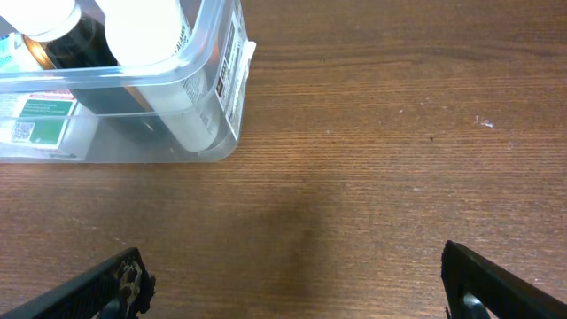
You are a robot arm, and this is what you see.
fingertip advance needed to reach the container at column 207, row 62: 0.063 metres
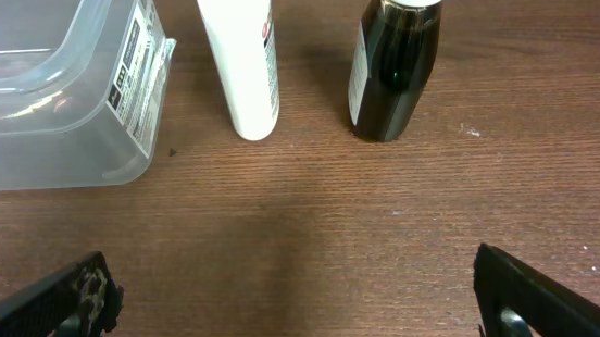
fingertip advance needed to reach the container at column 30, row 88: 0.043 metres
